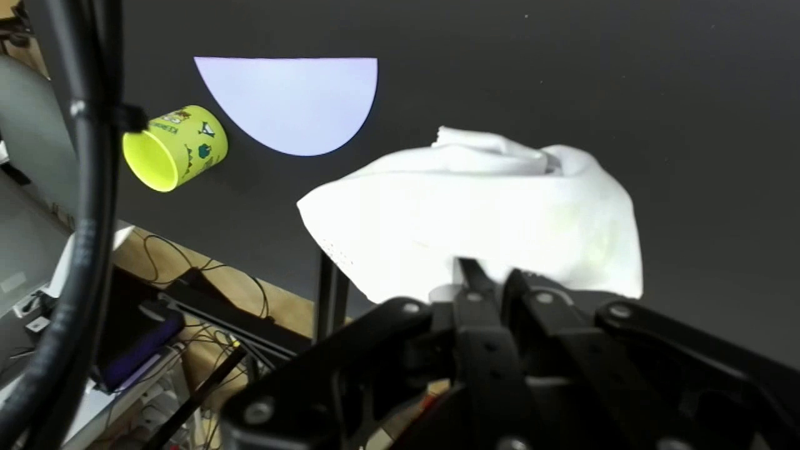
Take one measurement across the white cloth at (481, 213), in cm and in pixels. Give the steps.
Real size: about 12.8 cm
Edges: (302, 216), (632, 211)
Size in the image = sqrt((632 - 302)^2 + (216 - 211)^2) = 330 px
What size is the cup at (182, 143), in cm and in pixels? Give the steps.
Real size: about 12.7 cm
Edges: (132, 170), (220, 124)
Size in the image = sqrt((220 - 132)^2 + (170 - 124)^2) = 99 px
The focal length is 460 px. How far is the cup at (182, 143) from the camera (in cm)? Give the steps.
Distance = focal length * real size / size in the image = 460 * 12.7 / 99 = 59.0 cm
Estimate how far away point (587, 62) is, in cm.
41.4
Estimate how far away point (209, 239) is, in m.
0.782
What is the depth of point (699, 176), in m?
0.427
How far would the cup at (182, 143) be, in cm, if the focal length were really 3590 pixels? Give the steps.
Distance = focal length * real size / size in the image = 3590 * 12.7 / 99 = 460.5 cm
